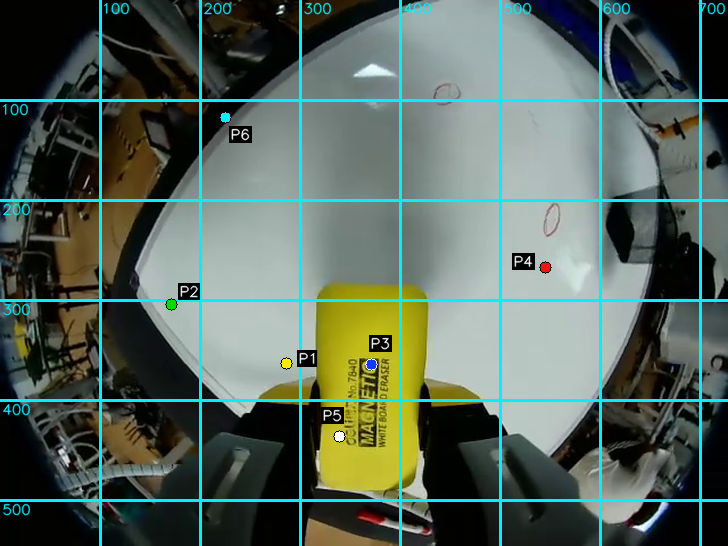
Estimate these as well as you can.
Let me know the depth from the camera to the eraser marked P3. Looks like 87 millimetres.
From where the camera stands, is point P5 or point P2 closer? Looks like point P5.
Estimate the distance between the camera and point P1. Its depth is about 190 millimetres.
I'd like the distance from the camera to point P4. About 189 millimetres.
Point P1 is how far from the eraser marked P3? The distance is about 133 millimetres.
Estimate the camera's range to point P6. About 179 millimetres.
